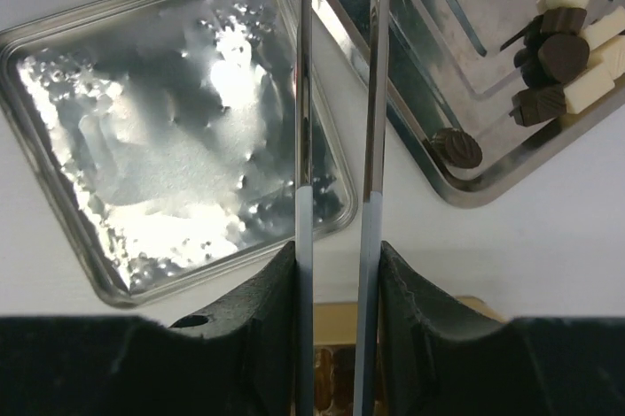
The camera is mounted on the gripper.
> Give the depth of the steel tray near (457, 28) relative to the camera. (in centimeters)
Approximately 26.8 centimeters.
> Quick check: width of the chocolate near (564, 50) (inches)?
Maybe 1.3 inches.
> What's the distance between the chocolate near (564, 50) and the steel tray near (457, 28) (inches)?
I'd say 2.9 inches.
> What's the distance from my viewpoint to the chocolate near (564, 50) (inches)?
About 10.3 inches from the camera.
